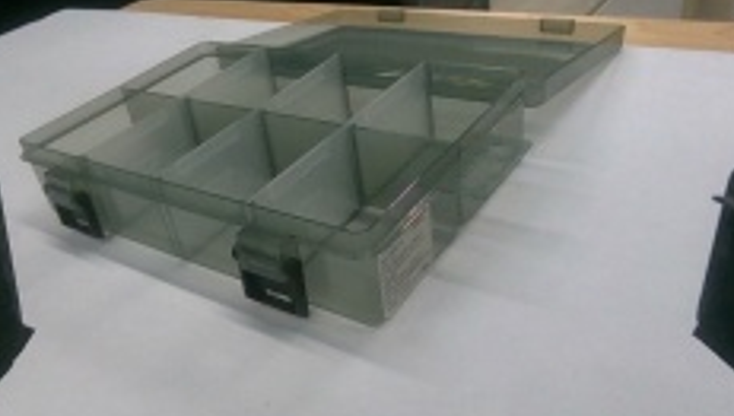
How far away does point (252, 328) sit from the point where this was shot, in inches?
Roughly 9.7 inches from the viewpoint.
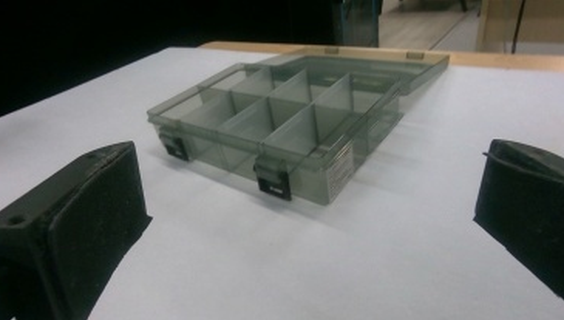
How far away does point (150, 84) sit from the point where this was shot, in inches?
Roughly 20.3 inches from the viewpoint.
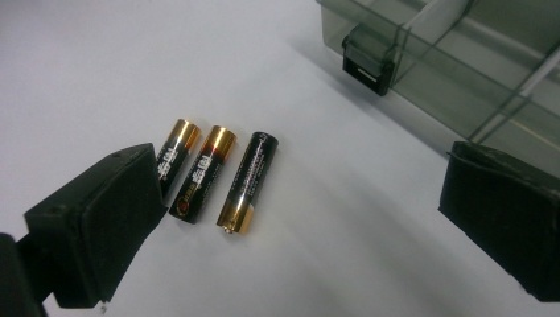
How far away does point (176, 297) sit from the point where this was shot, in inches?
Roughly 5.2 inches from the viewpoint.
